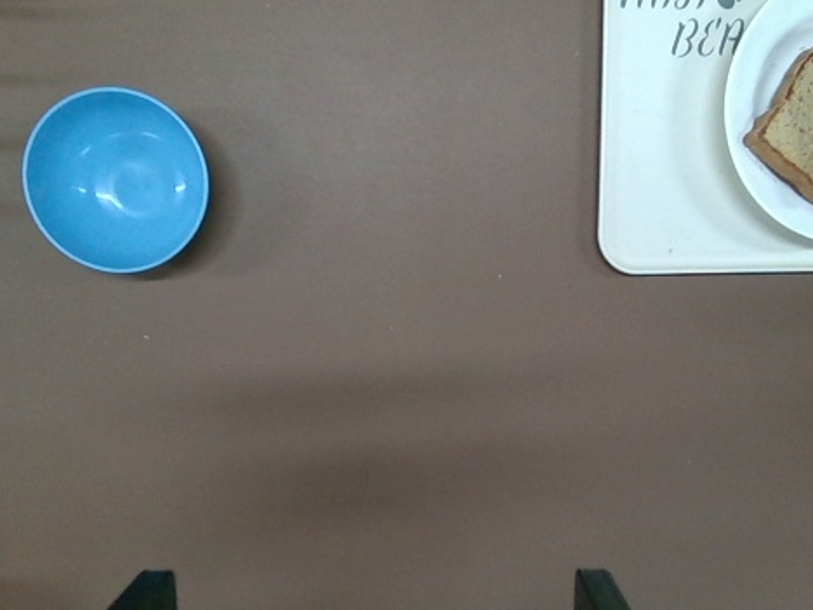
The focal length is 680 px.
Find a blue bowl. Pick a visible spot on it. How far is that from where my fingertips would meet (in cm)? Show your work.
Where the fingertips would meet: pixel (378, 583), depth ≈ 16.4 cm
Blue bowl: pixel (115, 165), depth ≈ 52.7 cm
Ahead = object depth - fingertip depth = 52.7 - 16.4 = 36.3 cm
Right of the fingertips ≈ -23.0 cm
Down from the fingertips ≈ -19.1 cm
Straight-line distance = √(ahead² + right² + down²) = √(36.3² + (-23.0)² + (-19.1)²) = 47.0 cm
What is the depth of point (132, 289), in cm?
55.5
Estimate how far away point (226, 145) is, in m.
0.543
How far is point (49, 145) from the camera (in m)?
0.492
